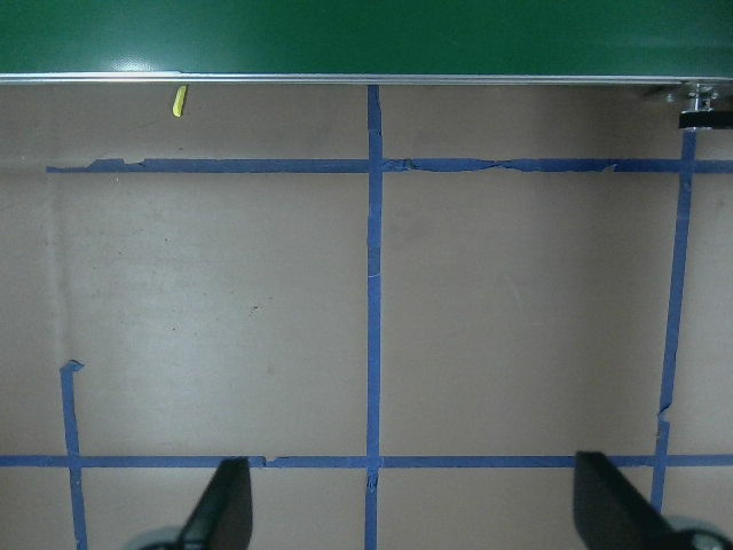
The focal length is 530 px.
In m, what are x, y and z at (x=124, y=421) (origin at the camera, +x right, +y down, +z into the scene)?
(-0.202, 0.120, 0.433)

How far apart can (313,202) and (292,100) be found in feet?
0.254

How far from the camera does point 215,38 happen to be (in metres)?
0.323

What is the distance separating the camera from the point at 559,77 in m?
0.330

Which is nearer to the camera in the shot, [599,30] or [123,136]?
[599,30]

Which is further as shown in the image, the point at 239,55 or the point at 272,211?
the point at 272,211

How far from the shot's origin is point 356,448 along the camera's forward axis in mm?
438

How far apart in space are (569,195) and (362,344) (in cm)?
20.0

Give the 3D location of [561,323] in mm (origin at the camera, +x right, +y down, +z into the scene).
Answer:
(153, 40, 424)

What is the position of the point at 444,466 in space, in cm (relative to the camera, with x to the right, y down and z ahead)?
(6.1, 16.0, 44.1)

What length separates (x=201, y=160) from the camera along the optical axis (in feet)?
1.325

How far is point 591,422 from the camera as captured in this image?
0.436m

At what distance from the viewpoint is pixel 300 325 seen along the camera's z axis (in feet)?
1.387

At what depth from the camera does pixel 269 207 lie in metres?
0.409

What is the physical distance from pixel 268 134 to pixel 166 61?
0.094 m

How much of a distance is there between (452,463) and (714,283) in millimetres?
255

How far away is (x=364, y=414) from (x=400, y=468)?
0.056m

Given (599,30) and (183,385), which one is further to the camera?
(183,385)

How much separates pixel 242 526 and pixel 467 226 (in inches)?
12.38

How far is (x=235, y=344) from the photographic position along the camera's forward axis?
424mm

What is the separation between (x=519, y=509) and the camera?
44.7 centimetres
